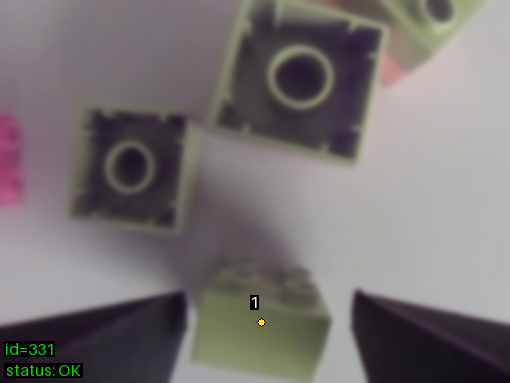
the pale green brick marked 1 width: 3.1 centimetres
